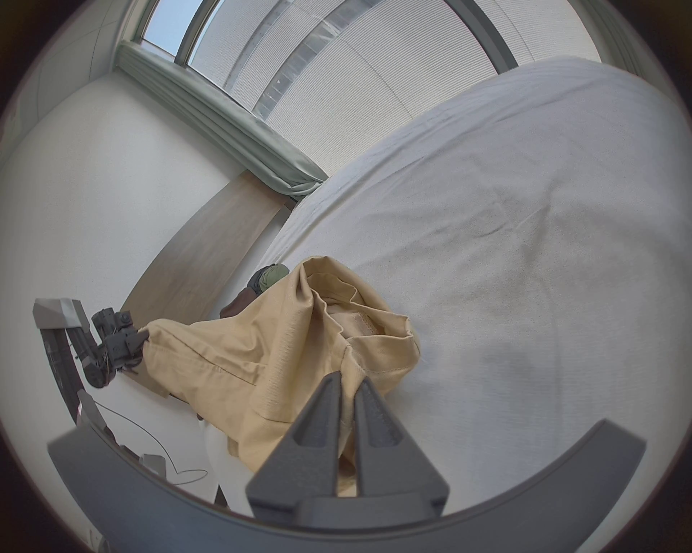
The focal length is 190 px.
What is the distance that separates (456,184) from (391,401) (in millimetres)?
289

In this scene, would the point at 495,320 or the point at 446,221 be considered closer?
the point at 495,320

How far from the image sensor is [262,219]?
116.1 cm

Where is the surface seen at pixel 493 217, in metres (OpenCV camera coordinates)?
(0.155, -0.062, 0.161)

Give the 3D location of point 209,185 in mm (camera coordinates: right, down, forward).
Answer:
(-915, -606, 995)

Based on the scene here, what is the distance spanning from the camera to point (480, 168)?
215mm

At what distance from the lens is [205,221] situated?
90.1 centimetres

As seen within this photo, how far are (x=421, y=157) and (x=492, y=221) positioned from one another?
0.31 m

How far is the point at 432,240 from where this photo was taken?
0.21 m

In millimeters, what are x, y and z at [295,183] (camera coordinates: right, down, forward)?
(-362, -661, 1208)

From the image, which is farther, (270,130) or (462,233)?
(270,130)

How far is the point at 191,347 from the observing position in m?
0.17

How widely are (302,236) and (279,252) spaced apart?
0.22m

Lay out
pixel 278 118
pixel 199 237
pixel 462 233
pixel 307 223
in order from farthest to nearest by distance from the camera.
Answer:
pixel 278 118 → pixel 199 237 → pixel 307 223 → pixel 462 233

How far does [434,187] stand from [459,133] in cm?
21.7

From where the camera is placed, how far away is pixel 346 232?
0.41 m

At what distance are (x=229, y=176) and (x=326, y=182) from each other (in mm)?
721

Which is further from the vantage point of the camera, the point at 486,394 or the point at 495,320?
the point at 495,320

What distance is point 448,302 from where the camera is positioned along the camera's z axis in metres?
0.16

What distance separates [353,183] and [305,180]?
2.459 feet

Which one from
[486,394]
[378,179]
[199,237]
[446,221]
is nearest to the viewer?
[486,394]

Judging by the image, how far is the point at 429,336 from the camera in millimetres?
152

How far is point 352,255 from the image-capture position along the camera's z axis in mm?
329
